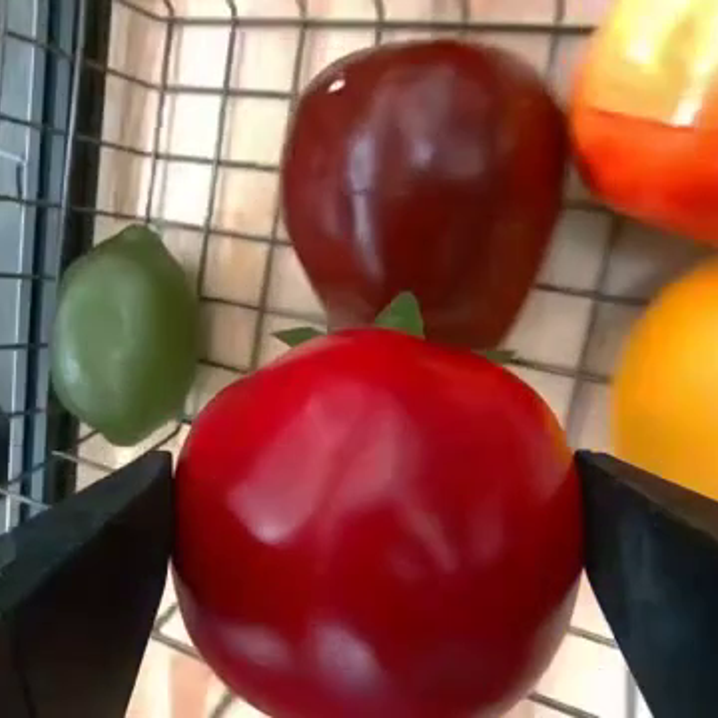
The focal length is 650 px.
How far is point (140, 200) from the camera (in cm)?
25.8
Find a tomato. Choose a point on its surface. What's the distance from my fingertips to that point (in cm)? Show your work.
Where the fingertips would meet: pixel (376, 477), depth ≈ 11.0 cm
Tomato: pixel (379, 501), depth ≈ 8.3 cm
Ahead = object depth - fingertip depth = 8.3 - 11.0 = -2.7 cm
Right of the fingertips ≈ -0.2 cm
Down from the fingertips ≈ -0.2 cm
Distance = sqrt(ahead^2 + right^2 + down^2) = sqrt((-2.7)^2 + (-0.2)^2 + (-0.2)^2) = 2.7 cm
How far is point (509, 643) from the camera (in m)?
0.086
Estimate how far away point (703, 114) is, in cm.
12.0
